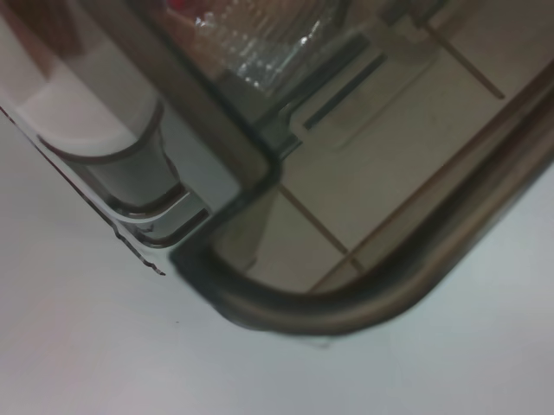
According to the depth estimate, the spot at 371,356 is 30.5 centimetres from the camera.
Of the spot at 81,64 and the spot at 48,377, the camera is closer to the spot at 81,64.
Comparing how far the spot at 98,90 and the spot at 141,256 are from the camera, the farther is the spot at 141,256.
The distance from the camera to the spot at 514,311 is 31.1 centimetres.
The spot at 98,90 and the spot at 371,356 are 23.0 centimetres apart.
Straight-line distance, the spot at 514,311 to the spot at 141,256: 21.7 centimetres.
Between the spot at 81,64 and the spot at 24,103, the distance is 1.7 centimetres.
